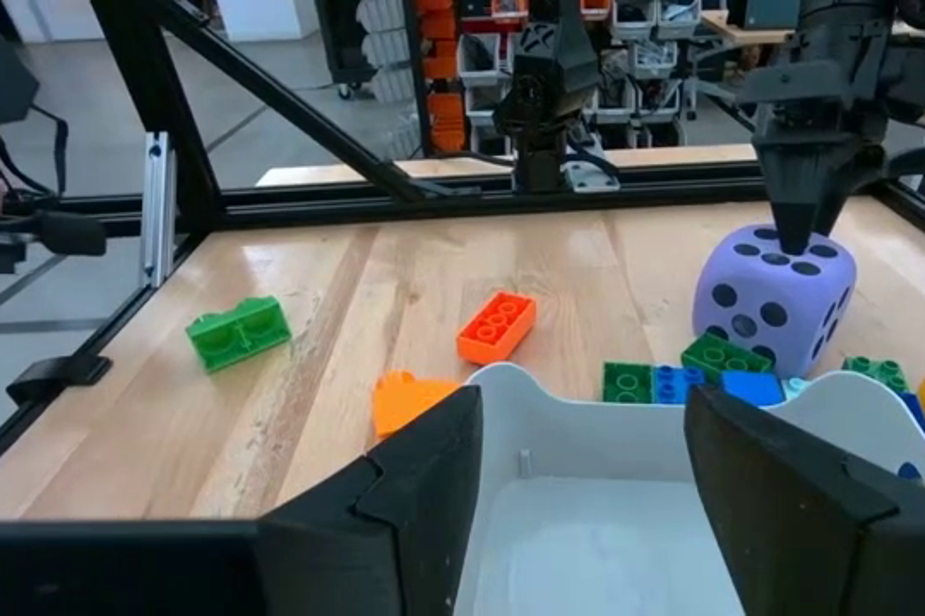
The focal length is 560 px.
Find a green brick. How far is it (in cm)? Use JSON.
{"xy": [235, 334], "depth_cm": 40.0}
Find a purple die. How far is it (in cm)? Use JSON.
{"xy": [771, 298], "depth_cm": 34.9}
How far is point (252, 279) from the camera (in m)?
0.50
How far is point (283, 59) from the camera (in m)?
4.64
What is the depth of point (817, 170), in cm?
33.7
